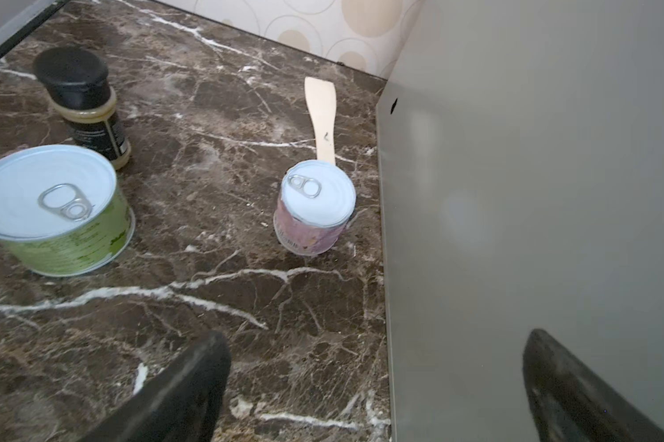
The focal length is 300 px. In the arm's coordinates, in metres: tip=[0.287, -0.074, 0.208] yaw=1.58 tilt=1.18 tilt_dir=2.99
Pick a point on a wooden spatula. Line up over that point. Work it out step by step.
Wooden spatula: pixel (321, 116)
Going straight down, the gripper lands at: (279, 407)
Error right in the image ≈ -0.002 m
Error up in the image ≈ 0.329 m
Image right, in the arm's axes = (cos(yaw), sin(yaw)) = (cos(1.58), sin(1.58)) = (-0.009, 1.000)
Image up, in the arm's axes = (-sin(yaw), cos(yaw)) = (-1.000, -0.009)
Move = error right * image right + error up * image up = -0.002 * (-0.009, 1.000) + 0.329 * (-1.000, -0.009) = (-0.329, -0.005) m
New position = tip + move = (0.287, -0.074) + (-0.329, -0.005) = (-0.042, -0.079) m
Distance to move = sqrt((-0.329)^2 + (-0.005)^2) = 0.329 m
Lined up before the move (within 0.02 m)? 0.329 >= 0.02, so no
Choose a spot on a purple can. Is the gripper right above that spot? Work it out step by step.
Purple can: pixel (314, 208)
Going straight down, the gripper lands at: (279, 407)
Error right in the image ≈ -0.002 m
Error up in the image ≈ 0.141 m
Image right, in the arm's axes = (cos(yaw), sin(yaw)) = (cos(1.58), sin(1.58)) = (-0.009, 1.000)
Image up, in the arm's axes = (-sin(yaw), cos(yaw)) = (-1.000, -0.009)
Move = error right * image right + error up * image up = -0.002 * (-0.009, 1.000) + 0.141 * (-1.000, -0.009) = (-0.141, -0.003) m
New position = tip + move = (0.287, -0.074) + (-0.141, -0.003) = (0.146, -0.077) m
Distance to move = sqrt((-0.141)^2 + (-0.003)^2) = 0.141 m
Lined up (within 0.02 m)? 0.141 >= 0.02, so no
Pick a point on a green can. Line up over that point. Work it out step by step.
Green can: pixel (49, 213)
Going straight down, the gripper lands at: (279, 407)
Error right in the image ≈ -0.181 m
Error up in the image ≈ 0.096 m
Image right, in the arm's axes = (cos(yaw), sin(yaw)) = (cos(1.58), sin(1.58)) = (-0.009, 1.000)
Image up, in the arm's axes = (-sin(yaw), cos(yaw)) = (-1.000, -0.009)
Move = error right * image right + error up * image up = -0.181 * (-0.009, 1.000) + 0.096 * (-1.000, -0.009) = (-0.094, -0.182) m
New position = tip + move = (0.287, -0.074) + (-0.094, -0.182) = (0.193, -0.256) m
Distance to move = sqrt((-0.094)^2 + (-0.182)^2) = 0.205 m
Lined up before the move (within 0.02 m)? 0.205 >= 0.02, so no
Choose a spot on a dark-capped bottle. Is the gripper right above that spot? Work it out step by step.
Dark-capped bottle: pixel (82, 106)
Going straight down, the gripper lands at: (279, 407)
Error right in the image ≈ -0.193 m
Error up in the image ≈ 0.170 m
Image right, in the arm's axes = (cos(yaw), sin(yaw)) = (cos(1.58), sin(1.58)) = (-0.009, 1.000)
Image up, in the arm's axes = (-sin(yaw), cos(yaw)) = (-1.000, -0.009)
Move = error right * image right + error up * image up = -0.193 * (-0.009, 1.000) + 0.170 * (-1.000, -0.009) = (-0.168, -0.195) m
New position = tip + move = (0.287, -0.074) + (-0.168, -0.195) = (0.119, -0.269) m
Distance to move = sqrt((-0.168)^2 + (-0.195)^2) = 0.257 m
Lined up (within 0.02 m)? 0.257 >= 0.02, so no
